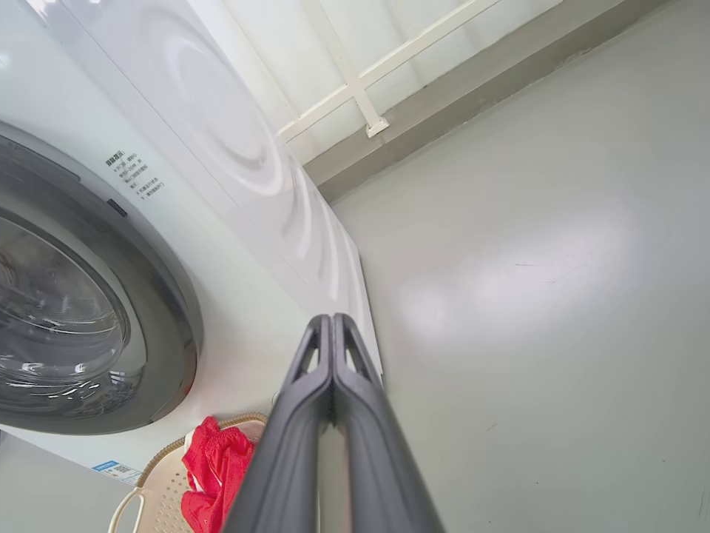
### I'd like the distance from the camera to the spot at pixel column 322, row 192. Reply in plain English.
It's about 119.3 cm away.

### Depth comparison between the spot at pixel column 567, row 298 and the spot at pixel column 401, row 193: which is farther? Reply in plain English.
Probably the spot at pixel column 401, row 193.

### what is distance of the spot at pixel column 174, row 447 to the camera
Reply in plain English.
Looks like 56.7 cm.

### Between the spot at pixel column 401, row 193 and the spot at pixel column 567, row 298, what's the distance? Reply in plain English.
Estimated: 57.0 cm.

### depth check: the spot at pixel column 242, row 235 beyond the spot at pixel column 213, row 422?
No

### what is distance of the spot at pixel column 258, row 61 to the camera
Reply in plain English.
Somewhere near 110.7 cm.

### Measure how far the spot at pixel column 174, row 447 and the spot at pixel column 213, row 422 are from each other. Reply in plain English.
I get 9.6 cm.

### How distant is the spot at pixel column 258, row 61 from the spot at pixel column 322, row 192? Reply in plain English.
roughly 45.5 cm

